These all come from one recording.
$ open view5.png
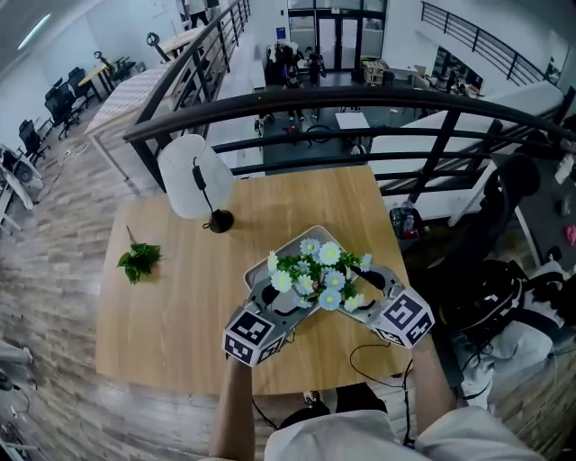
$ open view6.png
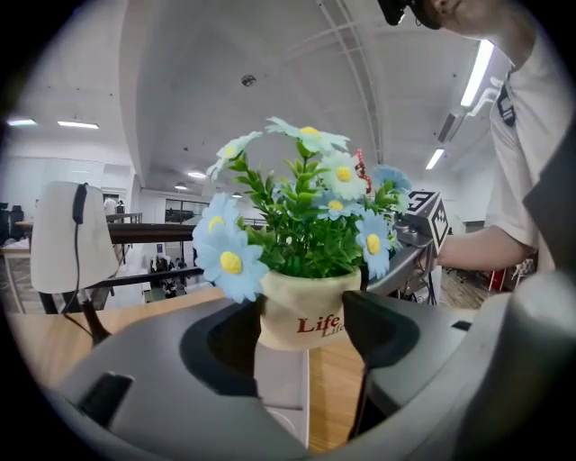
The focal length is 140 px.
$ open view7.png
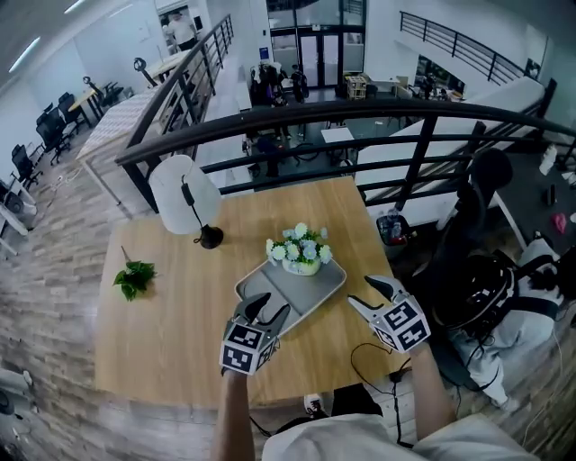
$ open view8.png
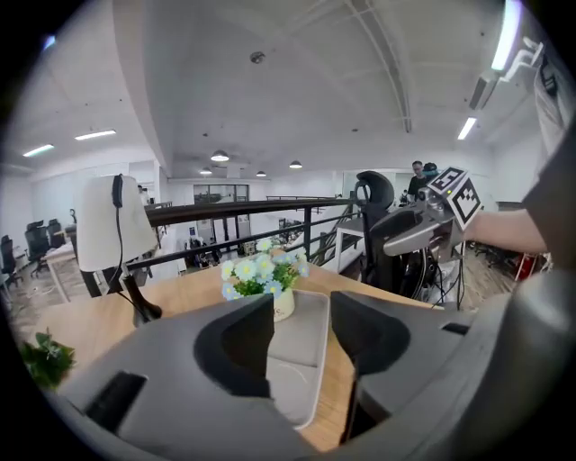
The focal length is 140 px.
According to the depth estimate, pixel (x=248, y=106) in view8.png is 2.57 m from the camera.
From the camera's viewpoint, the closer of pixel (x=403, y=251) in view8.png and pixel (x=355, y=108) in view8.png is pixel (x=403, y=251) in view8.png.
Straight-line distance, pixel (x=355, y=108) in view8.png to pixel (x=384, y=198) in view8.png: 3.91 m.
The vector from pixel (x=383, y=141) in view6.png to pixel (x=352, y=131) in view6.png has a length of 0.85 m.
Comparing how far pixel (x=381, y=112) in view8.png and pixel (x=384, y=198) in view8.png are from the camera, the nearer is pixel (x=384, y=198) in view8.png.
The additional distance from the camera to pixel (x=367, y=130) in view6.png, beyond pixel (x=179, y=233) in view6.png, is 2.22 m.
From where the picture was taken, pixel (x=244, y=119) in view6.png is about 2.58 m away.
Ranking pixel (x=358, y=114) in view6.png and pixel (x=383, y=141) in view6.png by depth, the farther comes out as pixel (x=383, y=141) in view6.png.
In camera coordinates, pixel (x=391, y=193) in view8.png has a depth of 0.45 m.
